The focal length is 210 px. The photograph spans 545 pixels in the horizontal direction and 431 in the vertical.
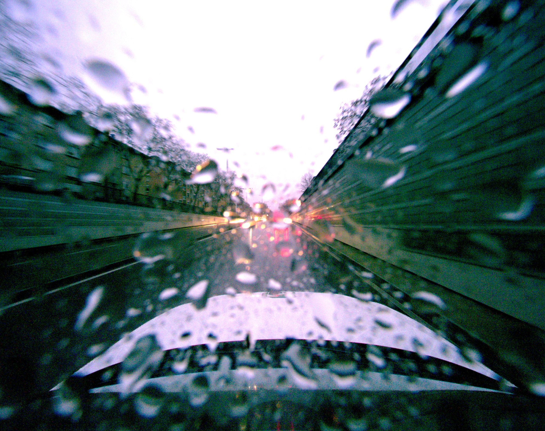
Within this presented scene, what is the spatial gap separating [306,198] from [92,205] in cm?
1771

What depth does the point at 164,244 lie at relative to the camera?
986cm

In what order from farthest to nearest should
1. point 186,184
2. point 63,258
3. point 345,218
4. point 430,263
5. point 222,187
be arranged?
point 186,184
point 222,187
point 63,258
point 345,218
point 430,263

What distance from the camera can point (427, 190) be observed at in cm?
387

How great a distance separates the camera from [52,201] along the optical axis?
13.0 meters

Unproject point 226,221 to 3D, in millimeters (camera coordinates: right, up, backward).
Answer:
(-12136, -1585, -55003)

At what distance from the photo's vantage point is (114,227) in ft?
58.4

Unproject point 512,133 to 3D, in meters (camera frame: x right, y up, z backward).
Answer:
(2.87, 0.96, -2.42)

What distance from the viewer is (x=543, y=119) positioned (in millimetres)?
2131

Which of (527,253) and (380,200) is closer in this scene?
(527,253)

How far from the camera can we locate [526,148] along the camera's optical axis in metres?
2.29

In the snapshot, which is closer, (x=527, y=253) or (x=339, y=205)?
(x=527, y=253)

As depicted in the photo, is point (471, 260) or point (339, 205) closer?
point (471, 260)

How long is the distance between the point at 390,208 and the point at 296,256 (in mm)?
3595

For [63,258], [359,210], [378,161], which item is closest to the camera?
[378,161]

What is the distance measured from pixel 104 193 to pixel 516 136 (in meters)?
43.0

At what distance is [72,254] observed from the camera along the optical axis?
14.1 meters

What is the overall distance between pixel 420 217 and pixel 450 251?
908mm

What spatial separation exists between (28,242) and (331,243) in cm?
1633

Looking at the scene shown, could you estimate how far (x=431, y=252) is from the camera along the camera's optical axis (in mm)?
3871

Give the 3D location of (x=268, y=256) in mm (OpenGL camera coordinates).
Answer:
(-127, -1452, -7398)

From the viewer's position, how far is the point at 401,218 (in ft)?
15.6

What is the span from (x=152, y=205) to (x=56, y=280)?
20.2m
